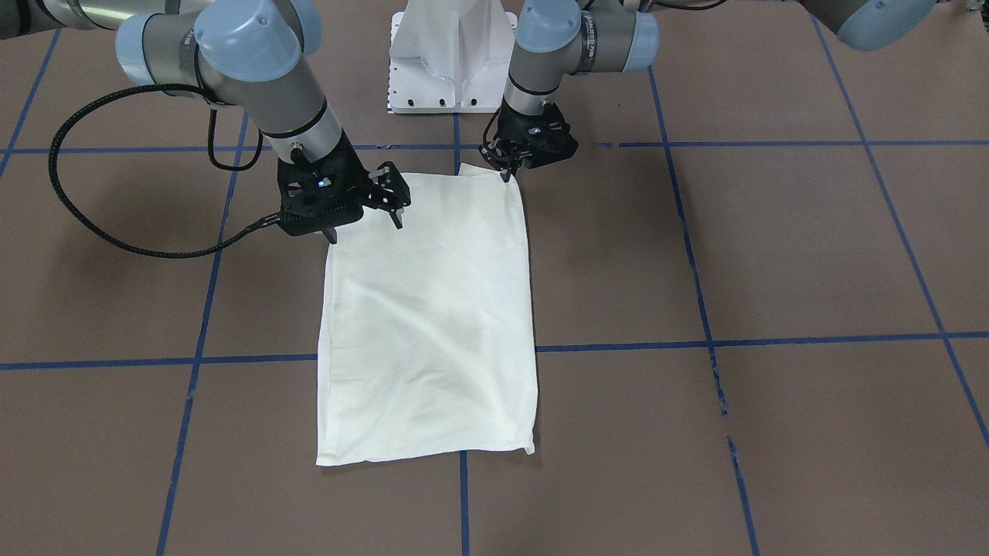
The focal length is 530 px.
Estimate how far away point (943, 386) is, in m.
0.845
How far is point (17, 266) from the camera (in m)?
0.855
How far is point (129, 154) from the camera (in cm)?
96.1
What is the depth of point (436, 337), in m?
0.826
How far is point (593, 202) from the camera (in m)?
0.963
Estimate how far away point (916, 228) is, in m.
0.973
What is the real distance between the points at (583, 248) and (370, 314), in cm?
37.6
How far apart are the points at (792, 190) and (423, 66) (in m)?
0.745
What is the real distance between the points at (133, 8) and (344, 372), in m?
0.533
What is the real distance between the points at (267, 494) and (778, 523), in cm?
71.5
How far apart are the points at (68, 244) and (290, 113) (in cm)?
64.3
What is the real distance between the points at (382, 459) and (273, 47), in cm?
54.2
